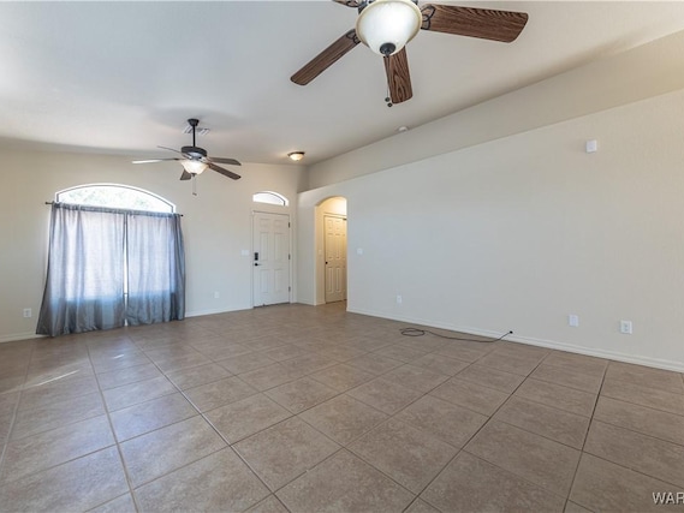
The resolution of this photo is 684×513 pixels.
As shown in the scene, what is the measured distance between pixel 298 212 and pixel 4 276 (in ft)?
16.2

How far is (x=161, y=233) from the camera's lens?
4998 millimetres

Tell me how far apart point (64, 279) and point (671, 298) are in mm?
7326

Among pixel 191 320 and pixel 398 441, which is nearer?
pixel 398 441

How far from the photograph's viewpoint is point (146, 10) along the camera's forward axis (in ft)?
6.44

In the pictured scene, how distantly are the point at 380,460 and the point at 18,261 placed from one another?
538 centimetres

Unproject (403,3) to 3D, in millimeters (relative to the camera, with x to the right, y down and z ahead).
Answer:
(305, -1274, 1470)

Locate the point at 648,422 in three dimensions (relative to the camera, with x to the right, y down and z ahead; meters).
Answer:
(2.06, 1.12, 2.01)

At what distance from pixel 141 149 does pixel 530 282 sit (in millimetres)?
5790

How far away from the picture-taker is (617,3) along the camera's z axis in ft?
7.77

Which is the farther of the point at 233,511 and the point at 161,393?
the point at 161,393

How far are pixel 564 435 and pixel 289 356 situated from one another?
2.48m

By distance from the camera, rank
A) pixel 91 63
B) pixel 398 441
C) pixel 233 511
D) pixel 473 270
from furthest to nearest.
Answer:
pixel 473 270, pixel 91 63, pixel 398 441, pixel 233 511

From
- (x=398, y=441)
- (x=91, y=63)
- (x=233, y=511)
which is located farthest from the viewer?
(x=91, y=63)

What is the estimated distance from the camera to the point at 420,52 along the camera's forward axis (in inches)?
108

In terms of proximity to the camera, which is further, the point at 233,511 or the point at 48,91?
the point at 48,91

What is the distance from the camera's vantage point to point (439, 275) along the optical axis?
4511 mm

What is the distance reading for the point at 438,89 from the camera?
3500 mm

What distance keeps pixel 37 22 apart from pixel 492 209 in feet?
15.3

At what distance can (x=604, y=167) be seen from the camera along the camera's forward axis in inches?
125

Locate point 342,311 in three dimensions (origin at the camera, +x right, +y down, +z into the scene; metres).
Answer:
(-0.01, 1.12, 5.87)

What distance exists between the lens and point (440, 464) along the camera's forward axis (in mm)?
1620

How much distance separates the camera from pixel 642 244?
299 cm
